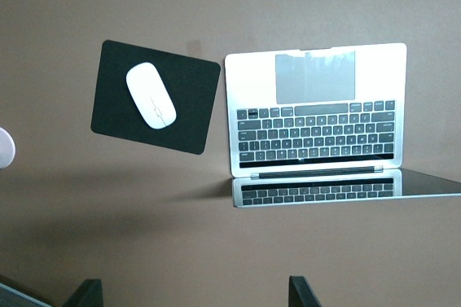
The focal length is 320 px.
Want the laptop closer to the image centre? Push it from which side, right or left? right
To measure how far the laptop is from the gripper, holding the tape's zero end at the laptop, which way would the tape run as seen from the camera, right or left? left
